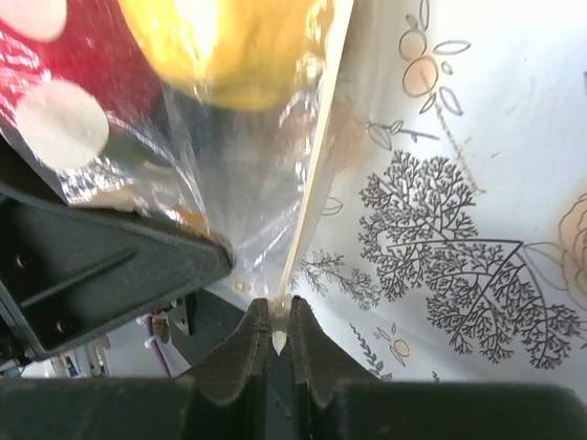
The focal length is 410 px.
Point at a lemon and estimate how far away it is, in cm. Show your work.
Position in the image: (241, 55)
Endpoints: (145, 55), (323, 55)
Size in the image = 323 - 145 = 178 px
Real size ≈ 5.1 cm
Depth = focal length × real size / size in the image = 410 × 5.1 / 178 = 11.7 cm
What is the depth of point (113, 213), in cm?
15.1
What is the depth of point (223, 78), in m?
0.115
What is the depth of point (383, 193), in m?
0.153
